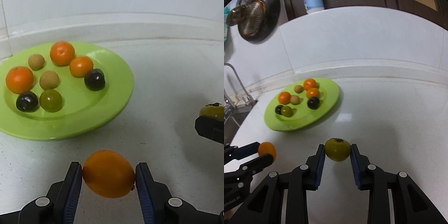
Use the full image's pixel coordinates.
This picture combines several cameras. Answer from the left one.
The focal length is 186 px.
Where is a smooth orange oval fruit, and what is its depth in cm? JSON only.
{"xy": [109, 174], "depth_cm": 11.5}
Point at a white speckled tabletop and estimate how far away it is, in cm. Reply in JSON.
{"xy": [171, 84], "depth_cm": 28.9}
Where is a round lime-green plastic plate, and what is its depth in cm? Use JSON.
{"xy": [116, 102], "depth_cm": 22.6}
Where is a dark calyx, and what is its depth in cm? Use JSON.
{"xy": [214, 105], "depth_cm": 15.8}
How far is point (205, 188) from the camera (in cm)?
17.4
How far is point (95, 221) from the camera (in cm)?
14.8
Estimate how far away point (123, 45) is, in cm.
36.8
